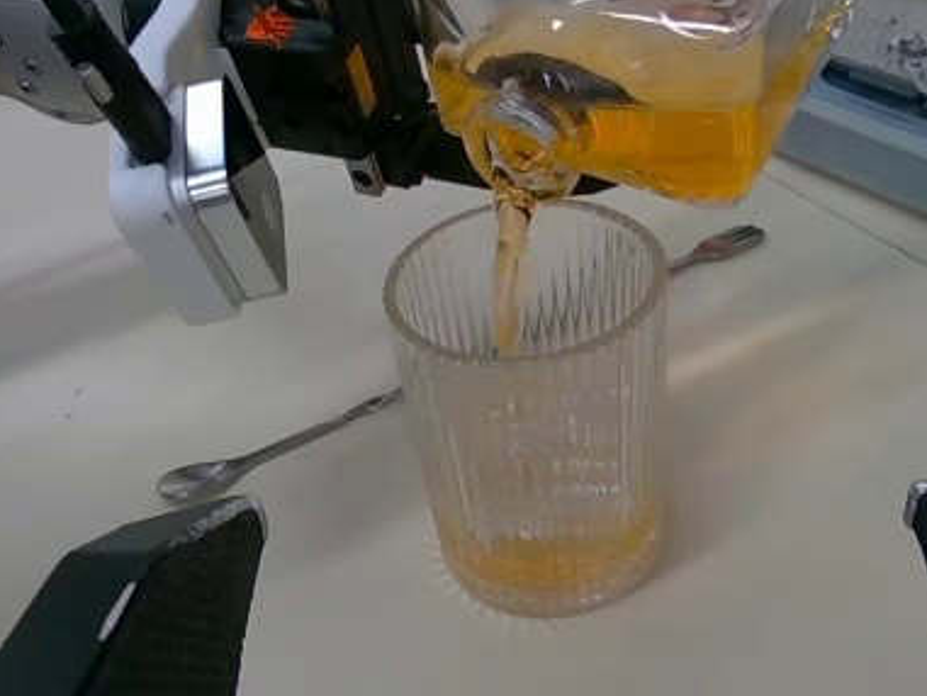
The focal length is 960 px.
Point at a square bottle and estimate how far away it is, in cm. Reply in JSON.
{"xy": [655, 52], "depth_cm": 20.0}
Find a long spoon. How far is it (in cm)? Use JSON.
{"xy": [361, 417], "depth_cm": 33.7}
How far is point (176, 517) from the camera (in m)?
0.092
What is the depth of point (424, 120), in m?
0.247
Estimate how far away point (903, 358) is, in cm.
33.3
